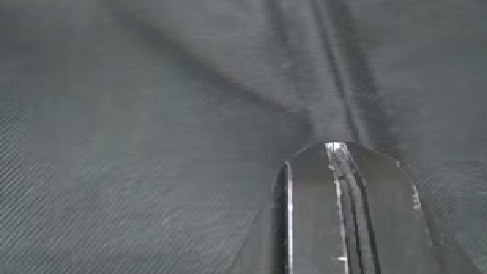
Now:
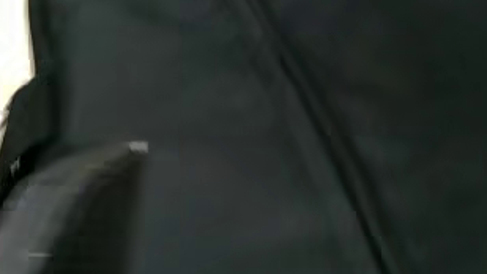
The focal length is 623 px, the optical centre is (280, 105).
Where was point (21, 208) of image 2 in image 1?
on the gripper
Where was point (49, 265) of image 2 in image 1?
on the gripper
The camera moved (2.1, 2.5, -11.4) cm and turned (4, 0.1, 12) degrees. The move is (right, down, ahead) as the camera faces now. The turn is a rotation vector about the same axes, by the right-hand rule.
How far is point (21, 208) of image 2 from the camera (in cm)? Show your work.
In image 1: it moves with the camera, so can't triangulate
Estimated depth ≈ 7.2 cm
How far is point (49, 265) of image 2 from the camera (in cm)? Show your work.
In image 1: it moves with the camera, so can't triangulate
Estimated depth ≈ 6.3 cm
